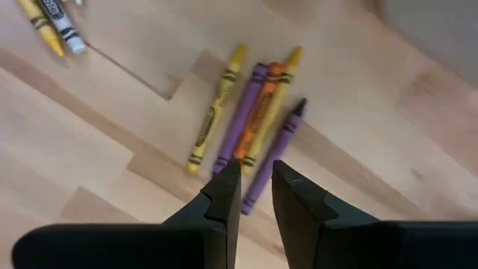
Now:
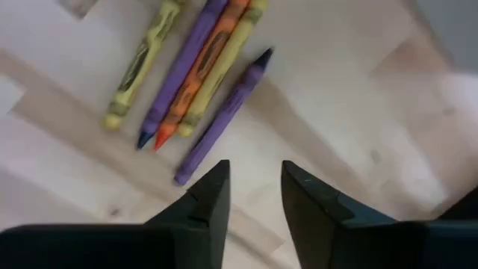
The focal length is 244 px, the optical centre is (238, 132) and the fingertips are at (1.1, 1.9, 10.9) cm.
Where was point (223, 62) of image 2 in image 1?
[269, 114]
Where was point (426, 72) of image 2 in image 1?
[450, 96]
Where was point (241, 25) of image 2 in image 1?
[280, 86]
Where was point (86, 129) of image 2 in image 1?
[174, 176]
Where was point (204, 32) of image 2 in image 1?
[253, 96]
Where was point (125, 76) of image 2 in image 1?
[199, 136]
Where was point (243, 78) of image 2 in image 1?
[285, 124]
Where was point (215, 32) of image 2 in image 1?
[261, 94]
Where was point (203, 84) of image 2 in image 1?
[256, 133]
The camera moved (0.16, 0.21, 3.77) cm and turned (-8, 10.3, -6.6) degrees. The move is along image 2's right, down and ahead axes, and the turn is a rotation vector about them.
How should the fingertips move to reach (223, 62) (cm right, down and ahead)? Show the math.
Match in image 1: (269, 114)
Lens distortion: small
With the camera's turn undone = (269, 114) rotated by (8, -10.3, 6.6) degrees = (229, 81)
Shift in y = 81 - 62 = 19 px
Pixels from centre = 81 - 132 = -51 px
Depth = (focal length * move down - pixels from centre * move ahead) / shift = (244 * 0.21 - (-51) * 3.77) / 19 = (51.24 - (-192.27)) / 19 = 243.51 / 19 = 12.8 cm
Right of the camera = (x - centre x) * depth / focal length = (223 - 238) * 12.8 / 244 = -0.8 cm
Down from the camera = (y - centre y) * depth / focal length = (62 - 132) * 12.8 / 244 = -3.7 cm
Offset = (right, down, depth) - fingertips = (-0.8, -3.7, 12.8) - (1.1, 1.9, 10.9) = (-1.9, -5.6, 1.9) cm
Is that point where the fingertips would close? no
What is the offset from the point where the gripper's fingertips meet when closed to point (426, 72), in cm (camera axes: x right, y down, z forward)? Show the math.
Match in image 1: (450, 96)
Lens distortion: small
With the camera's turn undone = (450, 96) rotated by (8, -10.3, 6.6) degrees = (390, 87)
Shift in x = 390 - 426 = -36 px
Pixels from centre = 390 - 238 = 152 px
Depth = (focal length * move right - pixels from centre * move ahead) / shift = (244 * 0.16 - 152 * 3.77) / (-36) = (39.04 - 573.04) / (-36) = -534 / (-36) = 14.8 cm
Right of the camera ~ 11.6 cm
Down from the camera ~ -3.7 cm
Offset = (right, down, depth) - fingertips = (11.6, -3.7, 14.8) - (1.1, 1.9, 10.9) = (10.5, -5.6, 3.9) cm
Is that point where the fingertips would close? no
